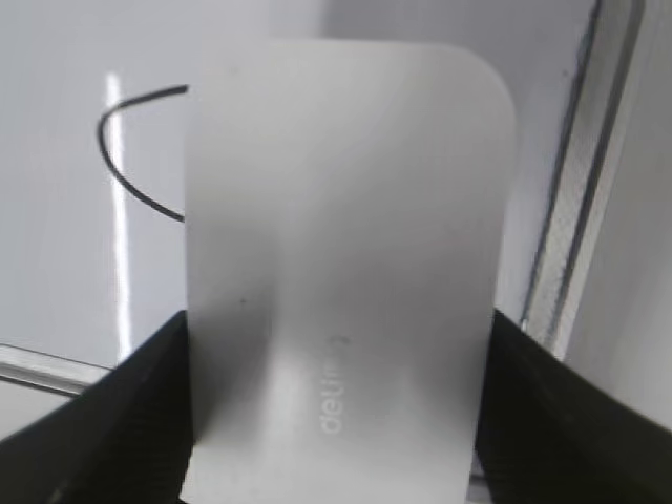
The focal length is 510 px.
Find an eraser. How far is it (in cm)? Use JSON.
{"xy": [341, 273], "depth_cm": 9.9}
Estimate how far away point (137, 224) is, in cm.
22.8
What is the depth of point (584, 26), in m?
0.17
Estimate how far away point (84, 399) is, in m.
0.08
